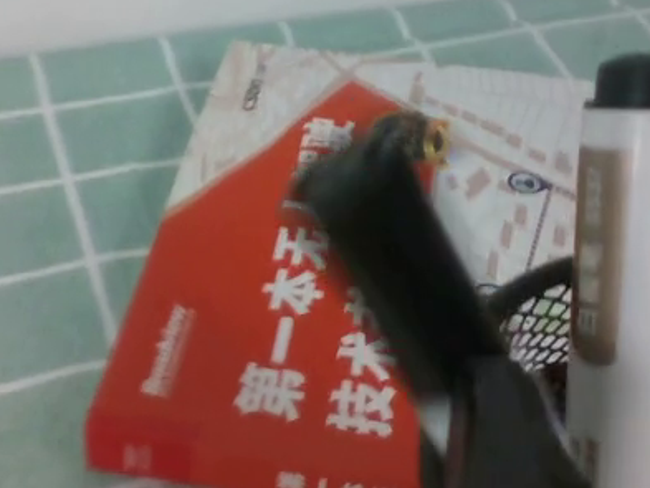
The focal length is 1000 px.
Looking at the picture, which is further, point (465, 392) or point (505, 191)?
point (505, 191)

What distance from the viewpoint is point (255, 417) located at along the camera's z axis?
0.26 metres

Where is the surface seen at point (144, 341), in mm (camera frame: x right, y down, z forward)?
(-48, 26, 267)

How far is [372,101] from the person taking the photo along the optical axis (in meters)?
0.37

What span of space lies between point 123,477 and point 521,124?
20.3 centimetres

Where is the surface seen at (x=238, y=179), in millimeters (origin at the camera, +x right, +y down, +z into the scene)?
(-28, -21, 323)

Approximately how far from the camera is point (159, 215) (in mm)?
329

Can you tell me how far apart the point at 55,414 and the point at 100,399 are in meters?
0.02

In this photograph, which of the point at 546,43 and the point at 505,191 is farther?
the point at 546,43

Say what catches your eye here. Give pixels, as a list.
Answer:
- red book (268, 371)

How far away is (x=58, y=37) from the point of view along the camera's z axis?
39.7 cm

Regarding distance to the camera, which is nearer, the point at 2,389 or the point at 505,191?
the point at 2,389

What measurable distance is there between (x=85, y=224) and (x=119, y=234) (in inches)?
0.46

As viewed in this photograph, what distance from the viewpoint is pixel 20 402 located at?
10.56 inches

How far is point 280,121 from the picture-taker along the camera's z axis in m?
0.35

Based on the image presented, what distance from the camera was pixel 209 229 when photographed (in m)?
0.30

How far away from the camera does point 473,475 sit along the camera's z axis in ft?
0.28
